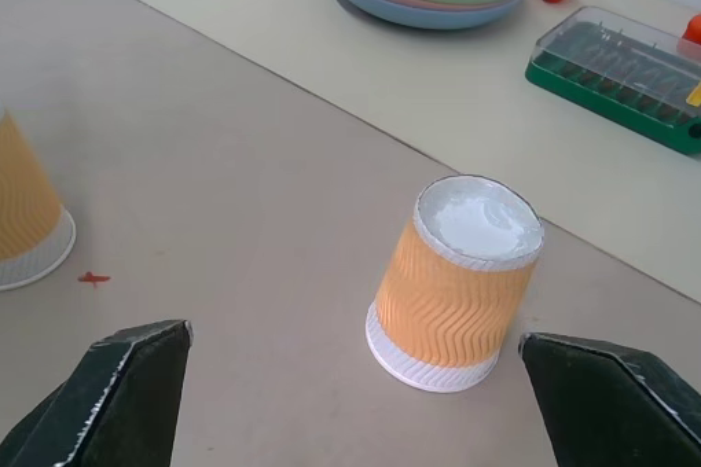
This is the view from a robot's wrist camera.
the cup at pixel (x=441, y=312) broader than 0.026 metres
Yes

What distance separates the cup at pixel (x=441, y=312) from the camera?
Somewhere near 238 millimetres.

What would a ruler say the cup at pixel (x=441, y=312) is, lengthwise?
I'd say 105 millimetres.

